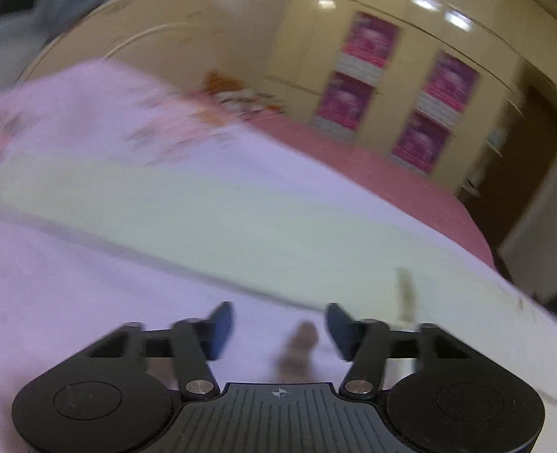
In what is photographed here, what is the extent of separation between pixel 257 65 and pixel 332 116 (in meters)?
0.770

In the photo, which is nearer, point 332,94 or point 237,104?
point 237,104

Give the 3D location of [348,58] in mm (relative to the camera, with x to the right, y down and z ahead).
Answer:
(573, -1401, 1906)

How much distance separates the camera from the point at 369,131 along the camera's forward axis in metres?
2.153

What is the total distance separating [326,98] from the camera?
2.135m

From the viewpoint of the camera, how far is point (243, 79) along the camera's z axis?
1887 mm

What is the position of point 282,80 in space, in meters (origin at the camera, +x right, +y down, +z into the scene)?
(0.030, -1.289, 2.166)

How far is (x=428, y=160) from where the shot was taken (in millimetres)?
2087

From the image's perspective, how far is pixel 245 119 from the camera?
150.7 cm

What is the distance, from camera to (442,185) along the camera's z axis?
2137 millimetres

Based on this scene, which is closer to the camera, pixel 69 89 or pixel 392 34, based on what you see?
pixel 69 89

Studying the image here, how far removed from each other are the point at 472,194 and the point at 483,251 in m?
1.785

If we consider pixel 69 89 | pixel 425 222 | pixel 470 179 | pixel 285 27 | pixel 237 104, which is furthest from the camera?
pixel 470 179

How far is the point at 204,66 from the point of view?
1355 millimetres

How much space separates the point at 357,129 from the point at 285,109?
2.147ft

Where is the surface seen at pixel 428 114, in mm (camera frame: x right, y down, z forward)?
(1244, -955, 1900)

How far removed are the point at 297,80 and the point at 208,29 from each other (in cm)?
110.4

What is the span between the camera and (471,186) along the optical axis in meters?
2.277

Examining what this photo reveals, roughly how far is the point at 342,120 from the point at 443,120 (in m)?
0.891

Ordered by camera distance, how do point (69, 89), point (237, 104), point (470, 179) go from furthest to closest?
point (470, 179), point (237, 104), point (69, 89)

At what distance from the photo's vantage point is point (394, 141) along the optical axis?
2.118 m

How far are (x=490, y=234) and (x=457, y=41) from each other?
7.265ft

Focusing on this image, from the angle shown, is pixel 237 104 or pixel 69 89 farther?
pixel 237 104
